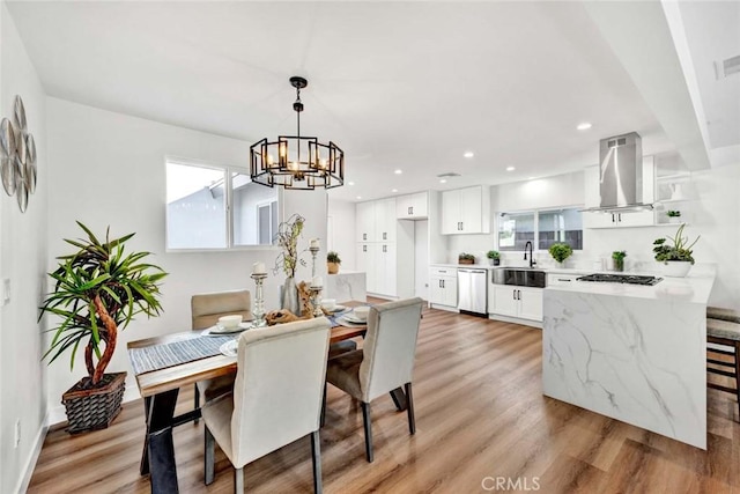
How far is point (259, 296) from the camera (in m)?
2.09
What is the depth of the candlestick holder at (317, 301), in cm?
230.6
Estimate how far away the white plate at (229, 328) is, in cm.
205.9
